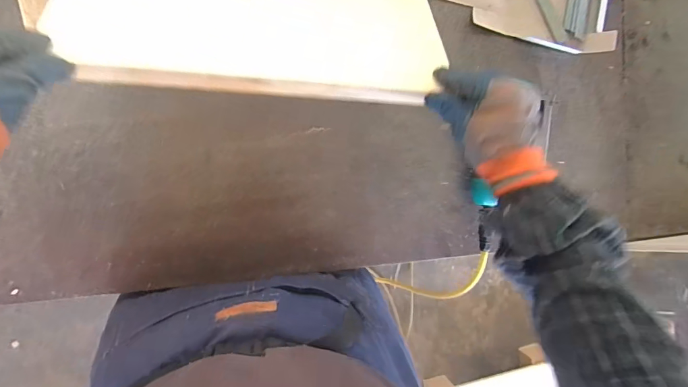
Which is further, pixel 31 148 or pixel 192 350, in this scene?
pixel 31 148

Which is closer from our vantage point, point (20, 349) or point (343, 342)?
point (343, 342)

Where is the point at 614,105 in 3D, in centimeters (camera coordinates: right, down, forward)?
(45.6, -15.1, 69.6)

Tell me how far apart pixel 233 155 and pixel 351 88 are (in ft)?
0.70

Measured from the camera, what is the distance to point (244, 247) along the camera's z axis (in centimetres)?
57.4

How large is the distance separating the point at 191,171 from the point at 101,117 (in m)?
0.14

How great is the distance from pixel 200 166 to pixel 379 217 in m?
0.28

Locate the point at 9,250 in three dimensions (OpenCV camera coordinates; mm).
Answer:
(-451, 77, 508)

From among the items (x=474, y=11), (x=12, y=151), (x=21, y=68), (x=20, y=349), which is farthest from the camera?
(x=20, y=349)

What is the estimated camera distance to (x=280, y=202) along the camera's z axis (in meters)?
0.59

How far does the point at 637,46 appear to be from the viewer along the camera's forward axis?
0.70 metres

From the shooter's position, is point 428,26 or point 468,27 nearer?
point 428,26

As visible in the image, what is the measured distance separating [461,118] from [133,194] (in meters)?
0.44

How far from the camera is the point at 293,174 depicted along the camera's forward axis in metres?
0.59

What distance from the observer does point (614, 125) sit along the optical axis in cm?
70.6

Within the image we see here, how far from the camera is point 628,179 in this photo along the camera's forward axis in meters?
0.72

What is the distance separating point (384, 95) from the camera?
0.45 meters

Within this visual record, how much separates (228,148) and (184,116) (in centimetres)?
7.4

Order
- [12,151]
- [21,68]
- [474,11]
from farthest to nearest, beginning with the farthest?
1. [474,11]
2. [12,151]
3. [21,68]

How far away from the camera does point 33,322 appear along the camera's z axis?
1.22m

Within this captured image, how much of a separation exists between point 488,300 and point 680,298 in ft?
3.20

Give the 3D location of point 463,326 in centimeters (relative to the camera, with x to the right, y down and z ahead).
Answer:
(43.9, 49.3, 152.7)

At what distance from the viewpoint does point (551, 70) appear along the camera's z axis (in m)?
0.66
